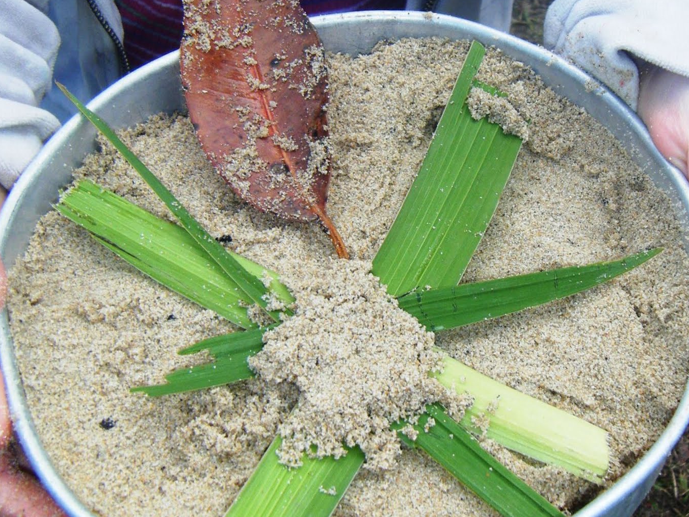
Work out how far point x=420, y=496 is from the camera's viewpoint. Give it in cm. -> 37.5 cm, roughly.
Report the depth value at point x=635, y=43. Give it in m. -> It's roughly 0.406 m from the lens.
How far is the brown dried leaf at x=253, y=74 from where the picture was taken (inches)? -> The brown dried leaf at x=253, y=74 sits about 16.5 in away.
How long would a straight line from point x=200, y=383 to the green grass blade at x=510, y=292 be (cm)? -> I get 11.3 cm.
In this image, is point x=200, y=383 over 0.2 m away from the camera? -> Yep.
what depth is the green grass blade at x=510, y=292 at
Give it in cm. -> Approximately 39.0 cm.
